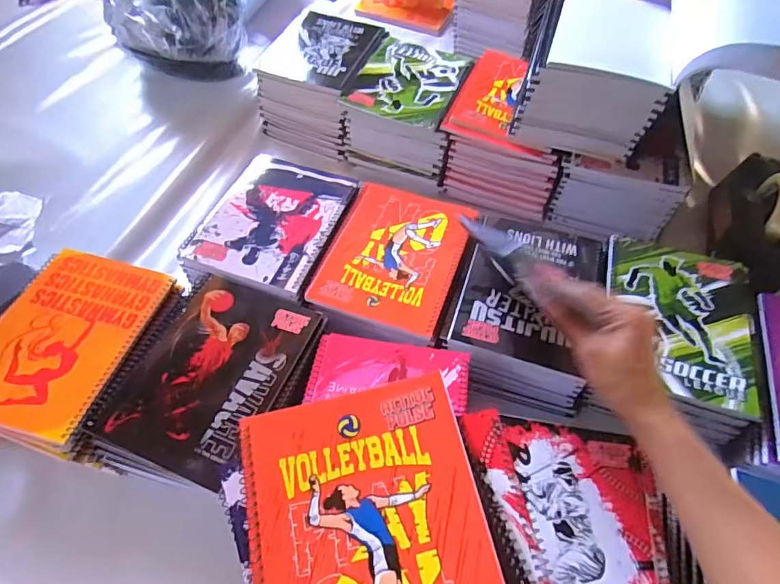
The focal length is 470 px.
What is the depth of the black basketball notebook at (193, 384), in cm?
48.1
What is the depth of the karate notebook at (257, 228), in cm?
59.9
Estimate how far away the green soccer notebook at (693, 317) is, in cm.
52.2
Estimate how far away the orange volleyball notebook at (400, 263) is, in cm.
57.5
